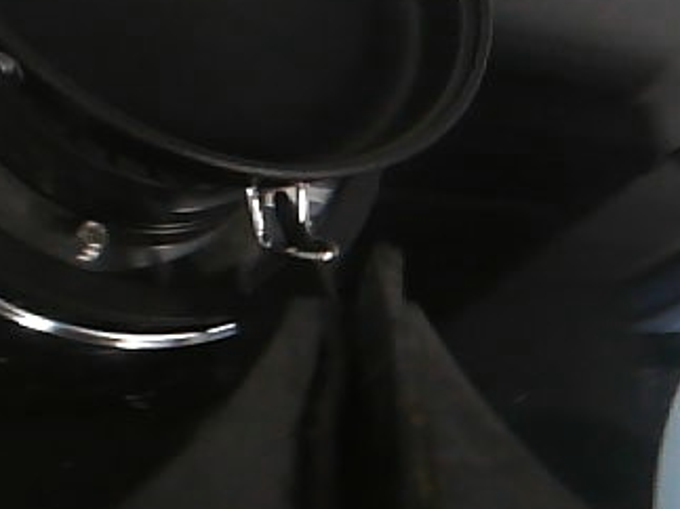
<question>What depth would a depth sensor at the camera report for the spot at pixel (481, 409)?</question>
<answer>94 mm</answer>
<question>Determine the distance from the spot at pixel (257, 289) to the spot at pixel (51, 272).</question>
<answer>60 mm</answer>
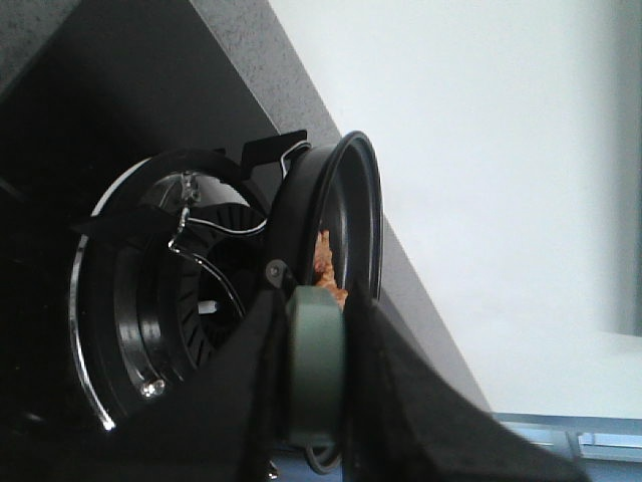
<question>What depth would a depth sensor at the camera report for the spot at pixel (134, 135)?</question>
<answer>274 mm</answer>
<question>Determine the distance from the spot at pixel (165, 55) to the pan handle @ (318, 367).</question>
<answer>259 mm</answer>
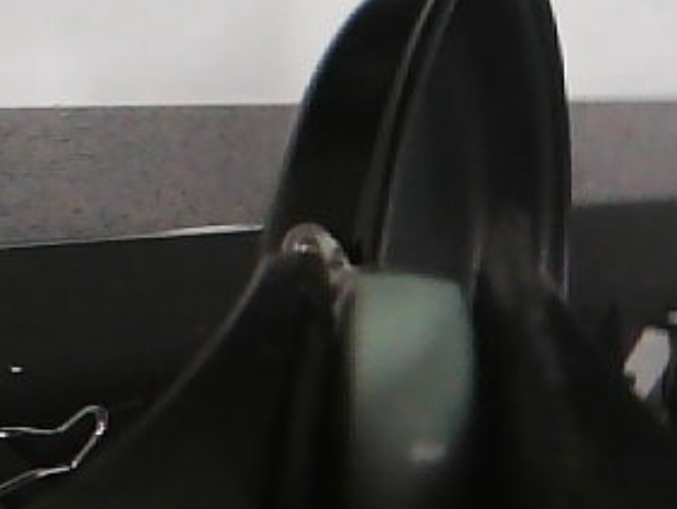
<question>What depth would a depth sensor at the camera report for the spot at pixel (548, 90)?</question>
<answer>305 mm</answer>
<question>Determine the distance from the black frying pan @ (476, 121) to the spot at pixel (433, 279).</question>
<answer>180 mm</answer>
